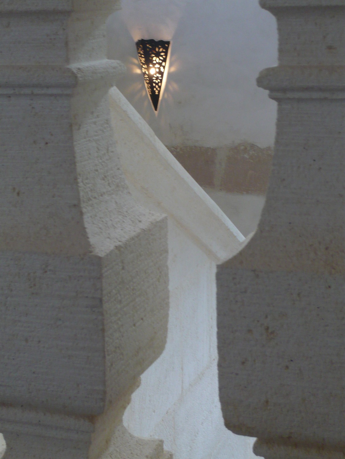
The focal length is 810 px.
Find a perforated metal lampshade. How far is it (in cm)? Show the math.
Position in the image: (152, 66)
Endpoints: (151, 40), (155, 110)
Size in the image = √((155 - 151)² + (110 - 40)²) = 70 px
Actual size ≈ 38.0 cm
Depth = focal length · actual size / size in the image = 810 · 38.0 / 70 = 439.7 cm
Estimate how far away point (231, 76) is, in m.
4.383
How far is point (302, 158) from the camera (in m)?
1.697
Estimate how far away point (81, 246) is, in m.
1.729
